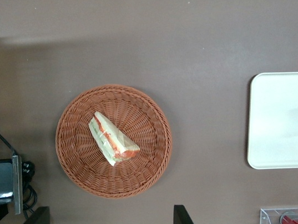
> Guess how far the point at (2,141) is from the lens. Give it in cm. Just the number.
57.8
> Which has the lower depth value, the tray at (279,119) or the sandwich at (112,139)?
sandwich
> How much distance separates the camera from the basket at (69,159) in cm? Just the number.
55.2
